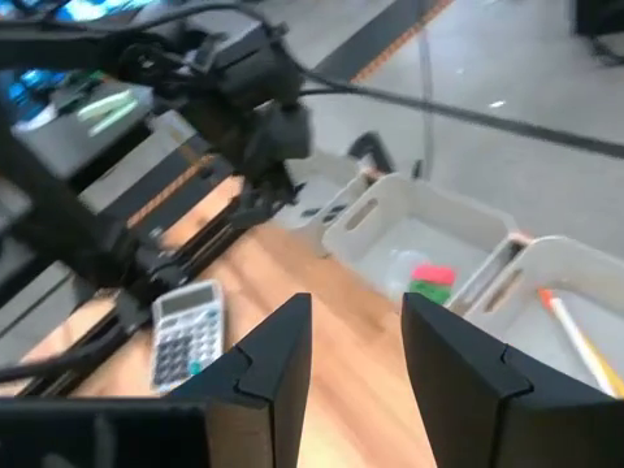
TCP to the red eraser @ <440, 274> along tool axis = 37.3 centimeters.
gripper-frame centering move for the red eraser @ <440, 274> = Right by 13.2 centimeters and down by 16.9 centimeters.
